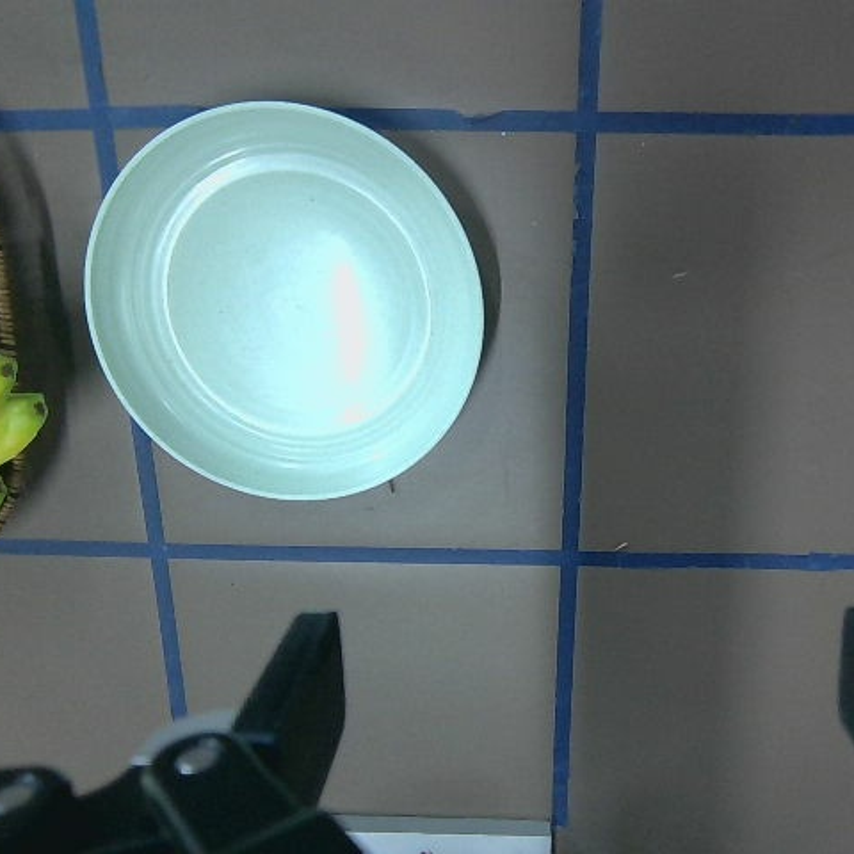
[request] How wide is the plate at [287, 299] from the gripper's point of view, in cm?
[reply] Something like 19.5 cm.
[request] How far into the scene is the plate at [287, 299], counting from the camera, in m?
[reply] Roughly 0.426 m from the viewpoint.
